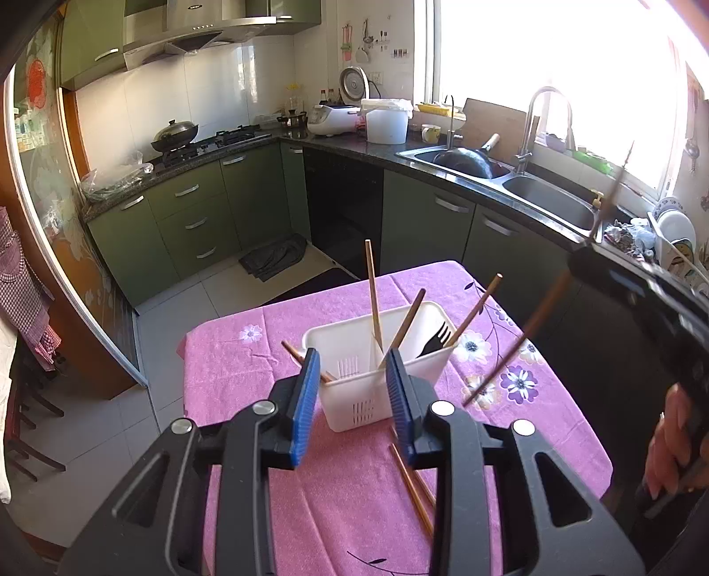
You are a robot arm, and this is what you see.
The pink flowered tablecloth @ (231, 363) vs the tiled floor @ (169, 328), which is nearer the lens? Answer in a sentence.
Answer: The closer one is the pink flowered tablecloth.
i need the depth for the dark counter @ (422, 168)
In centimetres, please. Answer in a sentence.
Answer: I'd estimate 86.3 centimeters.
What distance is the sink @ (550, 200) from the camera at, in centimetres? Answer in a sentence.
Answer: The sink @ (550, 200) sits about 84.3 centimeters away.
From where this photo was taken, how far away is the surface at (467, 215), in centimetres? Answer in a sentence.
Answer: The depth is 79.0 centimeters.
How much farther off is the wok @ (175, 133) than the black fork @ (437, 339), in centimetres? Tell me briefly.
Answer: Roughly 86.2 centimeters farther from the camera.
Does the surface at (161, 288) sit beyond the 60 centimeters mark from the camera? Return a boolean.
Answer: true
Estimate how far the wok @ (175, 133) lies from the black fork @ (437, 339) in the physical scene. In centimetres, please. Answer in a sentence.
Answer: That's roughly 169.8 centimeters.
Would you say the surface at (246, 123) or the surface at (163, 310) is farther from the camera? Tell me briefly.
Answer: Farther: the surface at (246, 123)
